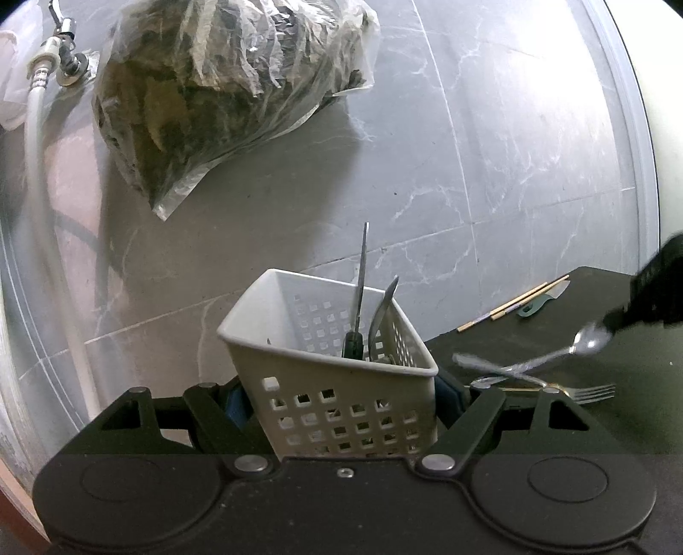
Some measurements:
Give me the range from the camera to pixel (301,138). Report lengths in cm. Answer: 31.4 centimeters
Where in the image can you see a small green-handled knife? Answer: (542,303)
